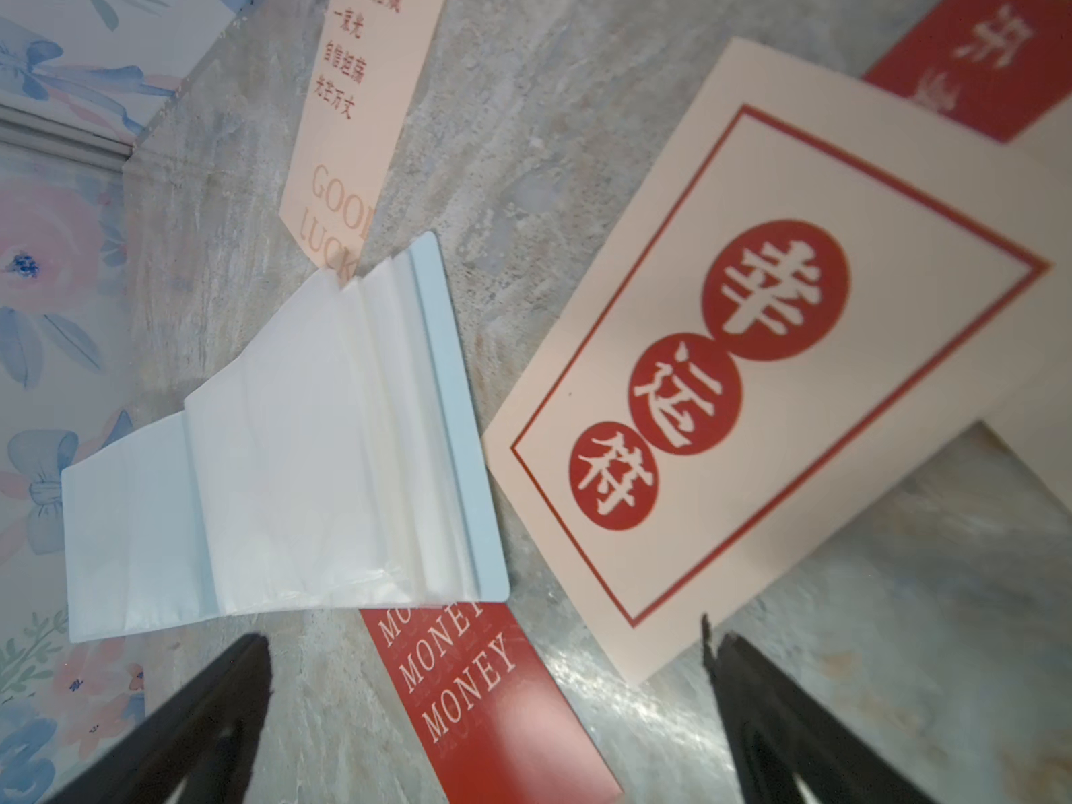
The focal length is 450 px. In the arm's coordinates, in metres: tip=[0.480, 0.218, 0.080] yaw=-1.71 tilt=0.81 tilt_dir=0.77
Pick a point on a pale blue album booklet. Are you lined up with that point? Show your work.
Pale blue album booklet: pixel (306, 491)
Spot straight below the gripper: (631, 570)
Offset right in the picture ≈ -0.193 m
Offset up in the picture ≈ 0.000 m
Picture right, in the arm's axes = (cos(yaw), sin(yaw)) = (cos(-1.71), sin(-1.71)) = (-0.139, -0.990)
Picture up, in the arm's axes = (-sin(yaw), cos(yaw)) = (0.990, -0.139)
Move = offset right * picture right + offset up * picture up = -0.193 * (-0.139, -0.990) + 0.000 * (0.990, -0.139) = (0.027, 0.191) m
Target = tip + move = (0.480, 0.218) + (0.027, 0.191) = (0.507, 0.409) m
Length of the move = sqrt(0.027^2 + 0.191^2) = 0.193 m
Lined up (within 0.02 m)? 0.193 >= 0.02, so no
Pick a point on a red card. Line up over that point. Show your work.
Red card: pixel (498, 729)
Spot straight below the gripper: (631, 570)
Offset right in the picture ≈ -0.056 m
Offset up in the picture ≈ -0.074 m
Picture right, in the arm's axes = (cos(yaw), sin(yaw)) = (cos(-1.71), sin(-1.71)) = (-0.139, -0.990)
Picture up, in the arm's axes = (-sin(yaw), cos(yaw)) = (0.990, -0.139)
Move = offset right * picture right + offset up * picture up = -0.056 * (-0.139, -0.990) + (-0.074) * (0.990, -0.139) = (-0.065, 0.066) m
Target = tip + move = (0.480, 0.218) + (-0.065, 0.066) = (0.415, 0.284) m
Length of the move = sqrt((-0.065)^2 + 0.066^2) = 0.093 m
Lined up to begin with (within 0.02 m)? 0.093 >= 0.02, so no
